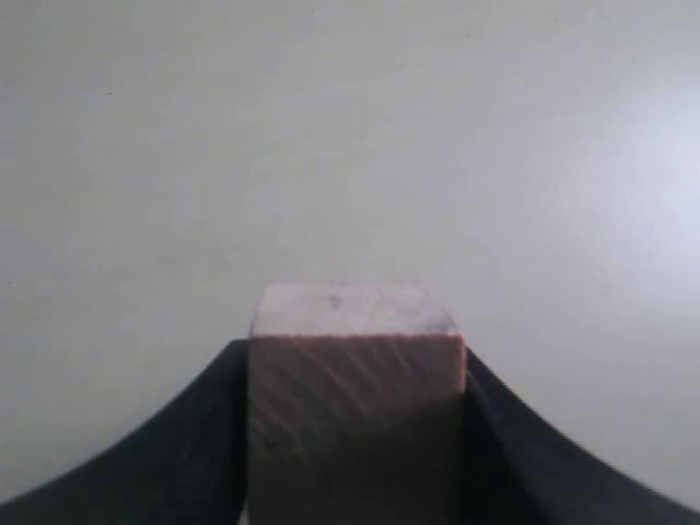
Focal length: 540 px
I'd like to know which is nearer the camera: the surface at (547, 43) or the surface at (330, 109).
The surface at (330, 109)
Tell me how far into the scene the surface at (545, 32) sits, measured from the camera.
0.581m
Measure the surface at (547, 43) to the surface at (100, 330), straight line.
0.515m
